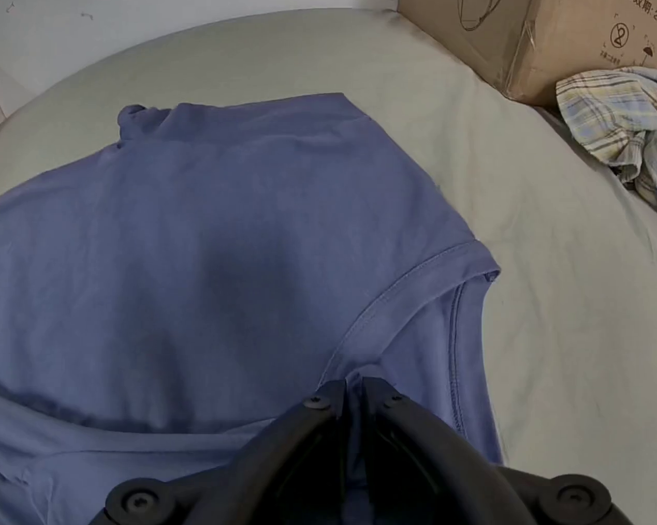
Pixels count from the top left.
the surface at x=391, y=243 observed depth	0.148 m
distance the surface at x=123, y=204 to the surface at x=248, y=182	0.090 m
camera-to-surface at x=568, y=245 distance	0.151 m
the surface at x=583, y=193 depth (from camera)	0.179 m
